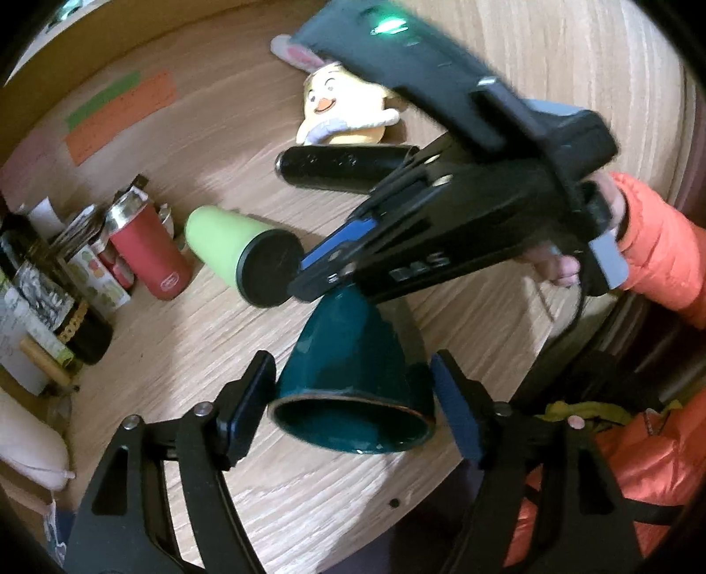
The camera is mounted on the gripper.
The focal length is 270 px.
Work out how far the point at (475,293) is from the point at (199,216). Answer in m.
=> 0.278 metres.
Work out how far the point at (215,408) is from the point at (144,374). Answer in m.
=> 0.206 metres.
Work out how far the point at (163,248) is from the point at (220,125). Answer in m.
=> 0.268 metres.
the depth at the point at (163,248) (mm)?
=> 240 millimetres.
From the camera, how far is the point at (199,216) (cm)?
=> 25.3 centimetres.
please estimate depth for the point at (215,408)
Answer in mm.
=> 74 millimetres.
